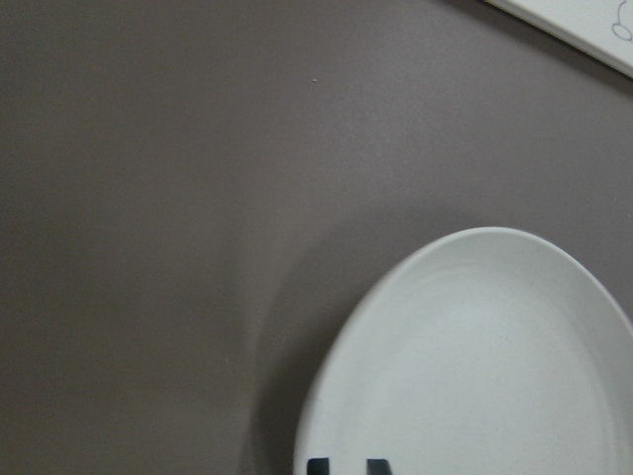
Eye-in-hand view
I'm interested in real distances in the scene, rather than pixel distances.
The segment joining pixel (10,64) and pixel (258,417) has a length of 195 mm.
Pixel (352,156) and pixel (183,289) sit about 114 mm from each other.
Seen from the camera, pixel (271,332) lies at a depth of 217 mm.
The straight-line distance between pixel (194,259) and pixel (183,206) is 26 mm.
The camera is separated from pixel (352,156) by 254 mm.
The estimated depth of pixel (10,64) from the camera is 207 mm.
